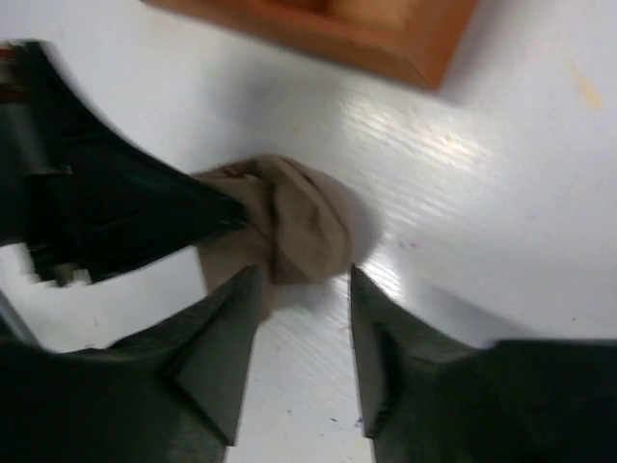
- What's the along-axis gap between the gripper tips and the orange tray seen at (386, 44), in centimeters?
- Estimated 6 centimeters.
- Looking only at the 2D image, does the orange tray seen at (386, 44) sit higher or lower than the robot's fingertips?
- In the 2D image, the orange tray seen at (386, 44) appears higher than the robot's fingertips.
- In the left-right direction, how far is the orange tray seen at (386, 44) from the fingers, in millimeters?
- Roughly 31 millimeters to the right for the orange tray seen at (386, 44).
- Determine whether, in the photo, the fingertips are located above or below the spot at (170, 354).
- In the photo, the fingertips are above the spot at (170, 354).
